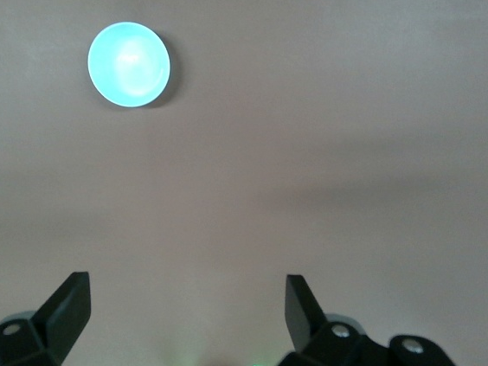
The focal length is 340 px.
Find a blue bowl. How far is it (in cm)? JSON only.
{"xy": [129, 63], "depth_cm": 52.9}
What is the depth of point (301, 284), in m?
0.136
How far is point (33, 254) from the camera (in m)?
0.611
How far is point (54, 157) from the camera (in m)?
0.567
